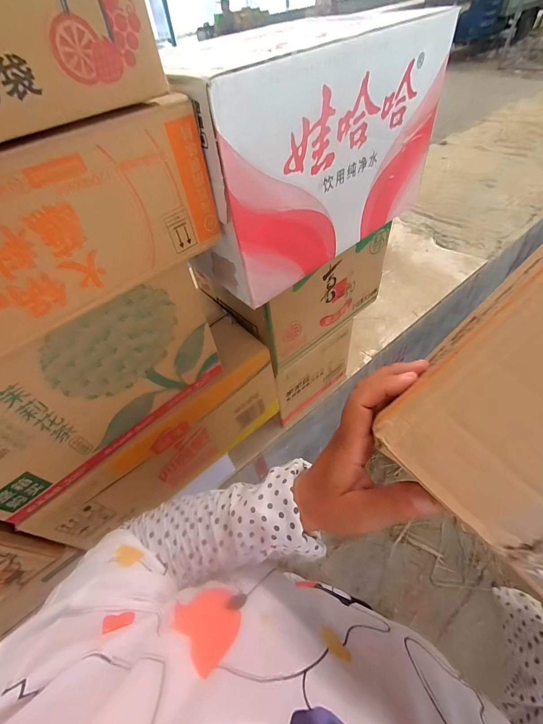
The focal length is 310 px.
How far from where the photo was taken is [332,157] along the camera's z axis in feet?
1.175

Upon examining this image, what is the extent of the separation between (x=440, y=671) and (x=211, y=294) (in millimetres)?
587

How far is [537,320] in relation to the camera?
0.165 metres

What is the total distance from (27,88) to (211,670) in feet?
1.199

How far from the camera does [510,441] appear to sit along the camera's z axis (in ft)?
0.530

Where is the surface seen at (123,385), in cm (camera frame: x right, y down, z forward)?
(-17.8, 2.8, 37.2)

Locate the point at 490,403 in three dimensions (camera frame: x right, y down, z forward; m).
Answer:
(0.118, 0.022, 0.167)

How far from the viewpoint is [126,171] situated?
0.807 feet

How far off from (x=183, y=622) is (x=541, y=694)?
0.319 metres

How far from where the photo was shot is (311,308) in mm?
545

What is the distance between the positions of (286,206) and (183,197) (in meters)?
0.119

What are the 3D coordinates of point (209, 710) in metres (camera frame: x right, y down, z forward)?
(-0.035, 0.194, 0.172)

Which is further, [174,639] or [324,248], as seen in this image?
[324,248]

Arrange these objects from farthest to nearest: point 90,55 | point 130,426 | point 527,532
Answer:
point 130,426 > point 90,55 > point 527,532

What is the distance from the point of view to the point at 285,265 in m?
0.402

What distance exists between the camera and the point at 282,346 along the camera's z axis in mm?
561

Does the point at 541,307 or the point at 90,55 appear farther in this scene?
the point at 90,55

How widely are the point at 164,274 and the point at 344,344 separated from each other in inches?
19.65

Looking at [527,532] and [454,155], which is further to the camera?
[454,155]

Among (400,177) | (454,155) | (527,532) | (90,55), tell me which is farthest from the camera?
(454,155)

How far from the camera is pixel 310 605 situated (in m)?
0.308

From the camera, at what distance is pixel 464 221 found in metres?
1.240

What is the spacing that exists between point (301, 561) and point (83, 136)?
1.470 m
